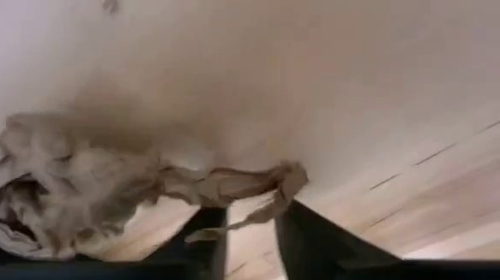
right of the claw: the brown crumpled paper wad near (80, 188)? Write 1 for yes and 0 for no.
0
